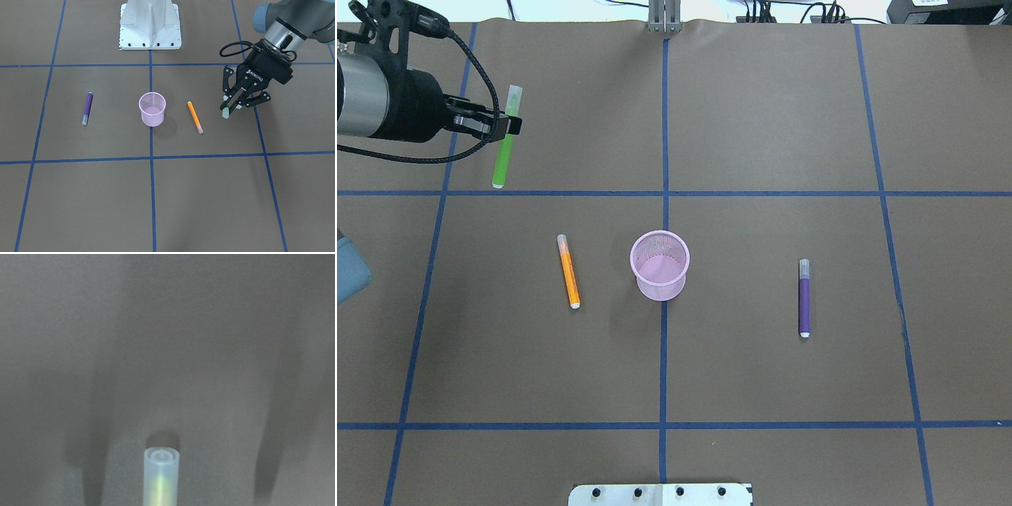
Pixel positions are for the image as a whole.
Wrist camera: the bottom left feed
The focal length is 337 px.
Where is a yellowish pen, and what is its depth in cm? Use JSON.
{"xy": [161, 483], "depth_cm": 14.9}
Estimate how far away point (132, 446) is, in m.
0.159
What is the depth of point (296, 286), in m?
0.146
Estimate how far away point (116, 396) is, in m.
0.154
